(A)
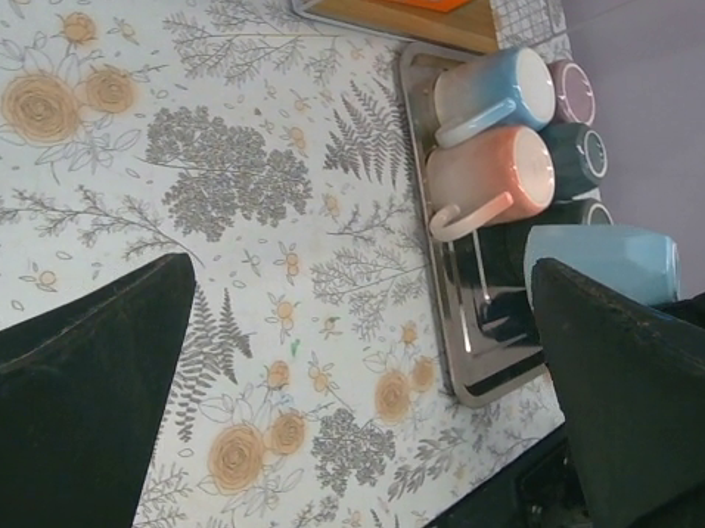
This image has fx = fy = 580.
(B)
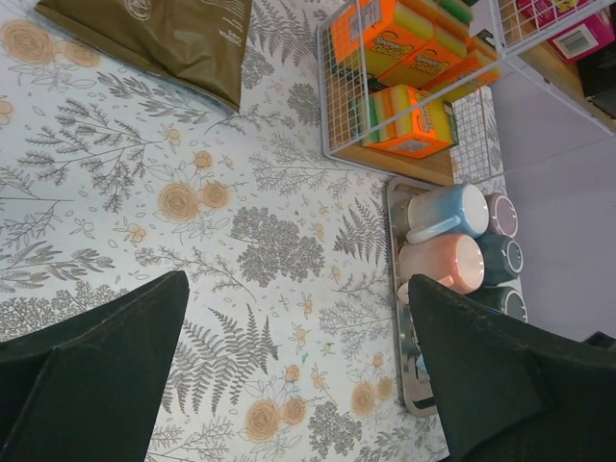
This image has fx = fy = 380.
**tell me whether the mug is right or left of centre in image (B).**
right

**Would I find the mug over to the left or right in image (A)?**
right

